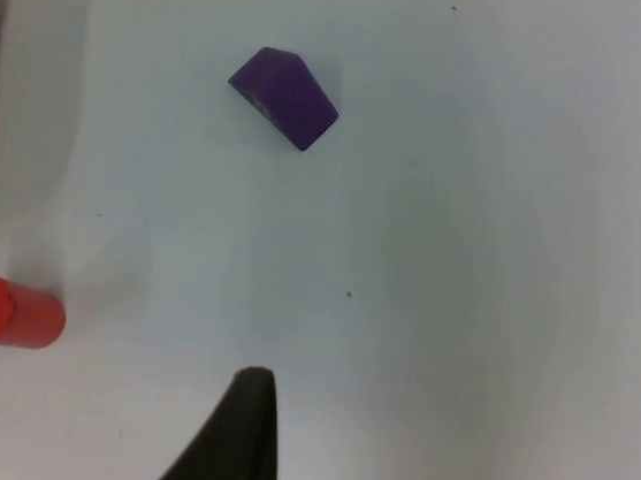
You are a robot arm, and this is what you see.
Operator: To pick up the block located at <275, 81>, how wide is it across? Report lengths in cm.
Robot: approx. 3.1 centimetres
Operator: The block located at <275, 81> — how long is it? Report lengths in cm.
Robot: approx. 5.7 centimetres
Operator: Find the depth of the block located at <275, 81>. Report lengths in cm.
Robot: approx. 34.7 centimetres
